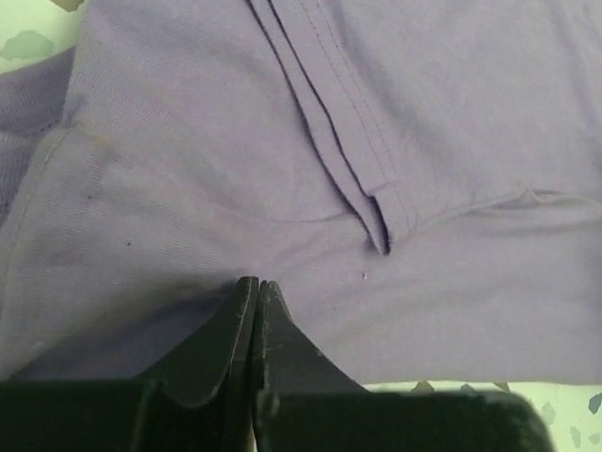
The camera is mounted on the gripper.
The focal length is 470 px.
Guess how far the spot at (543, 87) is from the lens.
28.1 cm
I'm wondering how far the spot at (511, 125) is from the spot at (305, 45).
14.2 cm
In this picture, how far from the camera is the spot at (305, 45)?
17.8 cm
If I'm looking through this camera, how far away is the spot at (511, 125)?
26.1 cm
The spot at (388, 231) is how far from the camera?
19.4 cm
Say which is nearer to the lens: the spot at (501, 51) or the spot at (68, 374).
The spot at (68, 374)
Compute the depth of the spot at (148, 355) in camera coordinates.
14.8 cm
